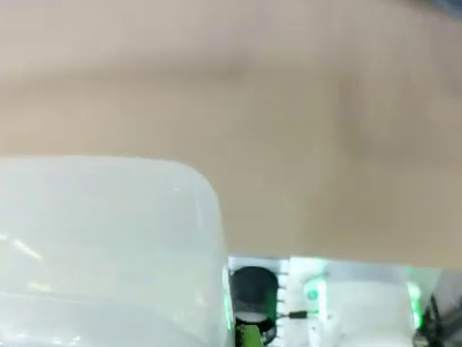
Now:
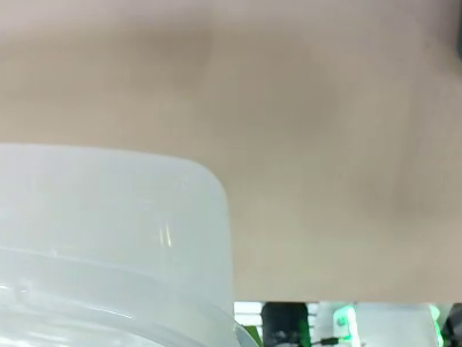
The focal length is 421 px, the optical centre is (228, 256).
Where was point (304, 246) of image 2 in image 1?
[247, 187]
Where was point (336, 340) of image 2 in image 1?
[305, 314]
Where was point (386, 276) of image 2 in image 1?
[341, 228]
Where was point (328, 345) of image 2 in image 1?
[296, 318]
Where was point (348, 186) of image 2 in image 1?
[288, 120]
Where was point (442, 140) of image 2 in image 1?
[389, 71]
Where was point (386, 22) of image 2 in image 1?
out of view
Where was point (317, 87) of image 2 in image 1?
[247, 15]
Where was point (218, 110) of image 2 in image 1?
[152, 41]
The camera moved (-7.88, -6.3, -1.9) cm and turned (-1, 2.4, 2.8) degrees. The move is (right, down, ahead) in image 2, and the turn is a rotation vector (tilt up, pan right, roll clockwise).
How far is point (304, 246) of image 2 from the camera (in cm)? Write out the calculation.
Same point in image 1: (247, 187)
Lens distortion: small
With the camera's turn undone = (247, 187) rotated by (1, -2.4, -2.8) degrees = (226, 179)
Shift in x = 226 - 304 = -78 px
Pixels from centre = 226 - 228 = -2 px
Depth = (focal length * move right - pixels from centre * move ahead) / shift = (421 * (-7.88) - (-2) * (-1.9)) / (-78) = (-3317.48 - 3.8) / (-78) = -3321.28 / (-78) = 42.6 cm
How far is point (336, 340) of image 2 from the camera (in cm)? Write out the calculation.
Same point in image 1: (305, 314)
Lens distortion: too large to triangulate
Depth by eye: about 65.7 cm
